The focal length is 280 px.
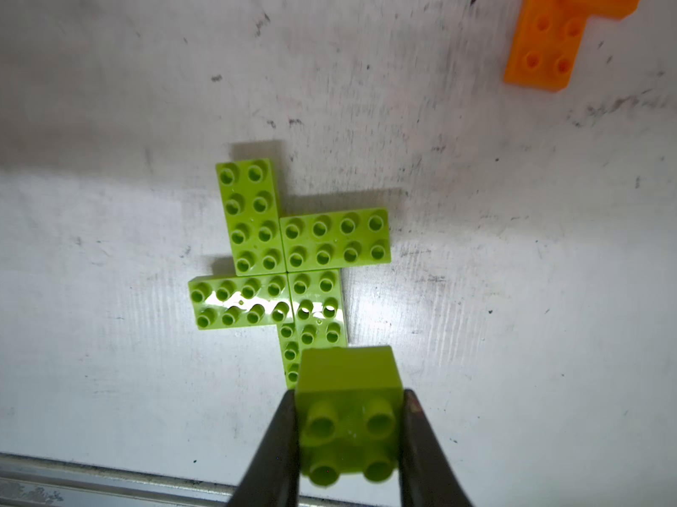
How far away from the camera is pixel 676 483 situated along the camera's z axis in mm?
219

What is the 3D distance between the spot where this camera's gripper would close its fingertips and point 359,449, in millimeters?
11

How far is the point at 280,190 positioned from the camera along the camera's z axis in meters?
0.19

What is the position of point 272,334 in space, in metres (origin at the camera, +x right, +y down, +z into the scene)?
(-0.048, 0.056, 0.213)

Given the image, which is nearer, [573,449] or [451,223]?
[451,223]

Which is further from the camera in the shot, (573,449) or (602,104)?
(573,449)

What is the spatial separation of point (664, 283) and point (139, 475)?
42.9cm

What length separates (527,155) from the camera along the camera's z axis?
0.579 ft

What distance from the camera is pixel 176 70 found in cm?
18.0

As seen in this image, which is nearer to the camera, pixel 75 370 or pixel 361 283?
pixel 361 283

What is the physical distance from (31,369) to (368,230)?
0.924ft

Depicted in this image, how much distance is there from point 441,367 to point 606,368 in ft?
0.40

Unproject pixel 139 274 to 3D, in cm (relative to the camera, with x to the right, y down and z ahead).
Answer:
(-14.2, 1.4, 21.0)

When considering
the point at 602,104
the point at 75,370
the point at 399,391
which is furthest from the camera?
the point at 75,370

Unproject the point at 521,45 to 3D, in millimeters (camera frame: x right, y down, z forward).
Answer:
(102, -108, 151)

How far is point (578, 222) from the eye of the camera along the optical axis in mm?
183

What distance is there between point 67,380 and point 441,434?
0.30 meters

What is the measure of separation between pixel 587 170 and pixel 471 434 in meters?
0.20

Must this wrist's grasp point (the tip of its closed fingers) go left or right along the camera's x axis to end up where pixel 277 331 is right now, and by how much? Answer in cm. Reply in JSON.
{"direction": "left", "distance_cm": 4.5}

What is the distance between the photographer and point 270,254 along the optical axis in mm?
177

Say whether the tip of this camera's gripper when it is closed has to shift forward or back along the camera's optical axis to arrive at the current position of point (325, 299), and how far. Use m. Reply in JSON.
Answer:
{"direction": "forward", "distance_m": 0.090}

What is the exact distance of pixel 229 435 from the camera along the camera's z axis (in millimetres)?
235

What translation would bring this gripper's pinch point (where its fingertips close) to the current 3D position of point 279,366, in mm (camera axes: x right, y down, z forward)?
(-48, 30, 122)

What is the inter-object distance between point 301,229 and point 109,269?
14.8 cm

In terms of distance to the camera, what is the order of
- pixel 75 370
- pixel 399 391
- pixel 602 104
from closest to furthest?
1. pixel 399 391
2. pixel 602 104
3. pixel 75 370

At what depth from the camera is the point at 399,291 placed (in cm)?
20.0

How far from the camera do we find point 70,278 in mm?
214
